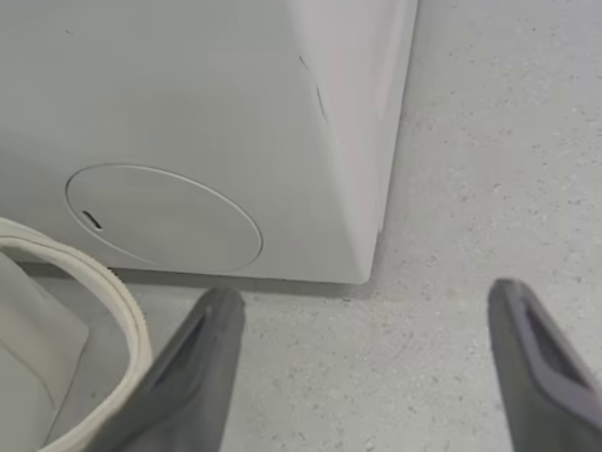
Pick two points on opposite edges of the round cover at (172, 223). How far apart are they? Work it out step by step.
Physical span ≈ 10.9 cm
Edges: (65, 183), (259, 256)
Apparent span = √((259 − 65)² + (256 − 183)²) = 207 px
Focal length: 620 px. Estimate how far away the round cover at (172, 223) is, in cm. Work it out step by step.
Depth = focal length × physical span / apparent span = 620 × 10.9 / 207 = 32.6 cm
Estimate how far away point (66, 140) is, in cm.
28.8
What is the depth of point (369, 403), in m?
0.359
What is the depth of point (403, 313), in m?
0.389
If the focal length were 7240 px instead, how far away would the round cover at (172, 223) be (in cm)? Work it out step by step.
Depth = focal length × physical span / apparent span = 7240 × 10.9 / 207 = 381.2 cm
